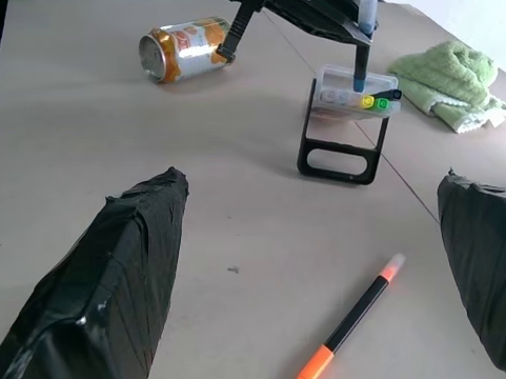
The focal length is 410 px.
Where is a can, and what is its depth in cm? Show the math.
Position in the image: (184, 50)
Opposite edges: (181, 25), (191, 75)
Span in pixels = sqrt((191 - 181)^2 + (75 - 25)^2) = 51 px
Real span: about 5.5 cm
Depth = focal length * real span / span in pixels = 410 * 5.5 / 51 = 44.2 cm
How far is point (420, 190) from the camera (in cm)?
40.6
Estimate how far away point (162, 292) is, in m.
0.082
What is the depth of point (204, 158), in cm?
38.2
